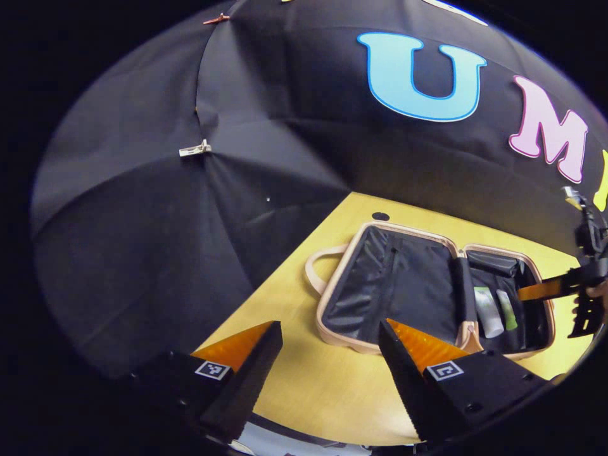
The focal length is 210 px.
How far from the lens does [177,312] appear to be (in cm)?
51.9

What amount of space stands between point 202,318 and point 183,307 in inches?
3.53

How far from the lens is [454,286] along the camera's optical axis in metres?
0.286

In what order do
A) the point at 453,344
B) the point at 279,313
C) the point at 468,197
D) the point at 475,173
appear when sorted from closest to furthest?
1. the point at 453,344
2. the point at 279,313
3. the point at 475,173
4. the point at 468,197

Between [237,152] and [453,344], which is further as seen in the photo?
[237,152]

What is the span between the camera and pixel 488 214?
460mm

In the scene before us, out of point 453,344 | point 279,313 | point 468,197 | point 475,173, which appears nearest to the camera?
point 453,344

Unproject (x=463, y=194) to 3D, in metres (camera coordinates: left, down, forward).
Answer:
(-0.485, -0.124, 0.475)

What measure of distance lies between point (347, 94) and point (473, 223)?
2.052ft

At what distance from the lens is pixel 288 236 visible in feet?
2.479

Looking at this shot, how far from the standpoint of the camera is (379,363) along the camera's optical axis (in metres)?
0.223

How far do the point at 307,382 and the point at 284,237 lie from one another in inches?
22.88

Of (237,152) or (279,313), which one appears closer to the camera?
(279,313)

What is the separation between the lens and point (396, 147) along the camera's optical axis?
1.602 ft

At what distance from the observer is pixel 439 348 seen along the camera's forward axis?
76 millimetres

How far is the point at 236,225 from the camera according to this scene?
2.098ft

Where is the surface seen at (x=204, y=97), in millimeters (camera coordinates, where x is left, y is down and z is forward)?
(302, -416, 411)

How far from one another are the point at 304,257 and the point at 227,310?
430 millimetres

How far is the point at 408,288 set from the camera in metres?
0.305

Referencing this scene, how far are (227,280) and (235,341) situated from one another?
584 millimetres

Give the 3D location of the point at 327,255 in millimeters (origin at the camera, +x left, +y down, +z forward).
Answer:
(-52, 71, 454)

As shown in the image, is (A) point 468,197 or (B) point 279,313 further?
(A) point 468,197

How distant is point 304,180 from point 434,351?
66.8 centimetres
